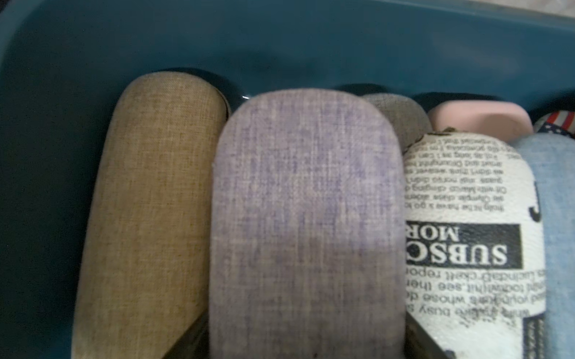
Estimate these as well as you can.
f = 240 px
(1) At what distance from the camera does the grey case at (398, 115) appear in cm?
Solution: Approx. 13 cm
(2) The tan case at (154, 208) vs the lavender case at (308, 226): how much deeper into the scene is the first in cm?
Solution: Approx. 5 cm
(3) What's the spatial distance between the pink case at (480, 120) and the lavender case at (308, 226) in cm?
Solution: Approx. 14 cm
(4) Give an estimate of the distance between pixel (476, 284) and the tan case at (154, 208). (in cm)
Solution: Approx. 14 cm
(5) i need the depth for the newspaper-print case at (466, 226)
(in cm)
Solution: Approx. 8 cm
